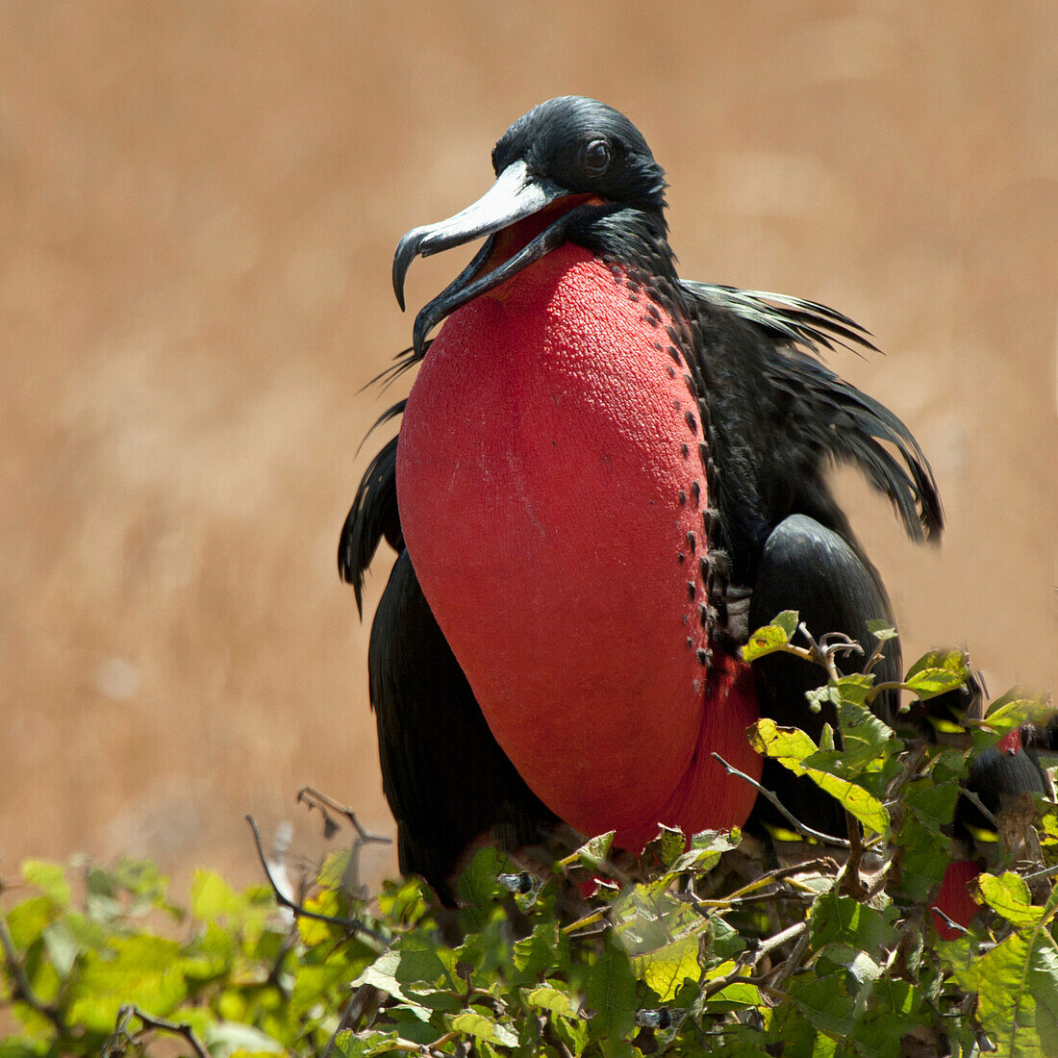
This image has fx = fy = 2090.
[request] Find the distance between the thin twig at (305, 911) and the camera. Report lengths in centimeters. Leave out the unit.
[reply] 97.6
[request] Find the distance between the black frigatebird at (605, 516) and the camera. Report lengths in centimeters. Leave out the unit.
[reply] 96.9
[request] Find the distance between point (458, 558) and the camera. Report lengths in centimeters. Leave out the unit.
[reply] 97.7
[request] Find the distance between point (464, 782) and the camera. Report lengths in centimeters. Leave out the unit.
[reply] 114.4
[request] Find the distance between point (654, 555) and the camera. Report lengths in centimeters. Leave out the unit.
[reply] 98.4
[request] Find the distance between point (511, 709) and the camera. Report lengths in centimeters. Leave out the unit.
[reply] 99.4
